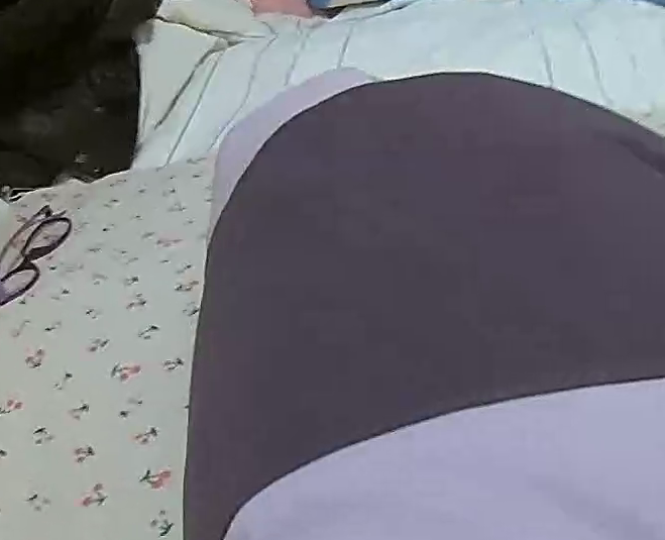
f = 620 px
Looking through the camera, the point at (628,71) is about 0.639 meters away.
Looking through the camera, the point at (296,507) is about 0.114 meters away.
Looking through the camera, the point at (199,134) is about 0.649 meters away.
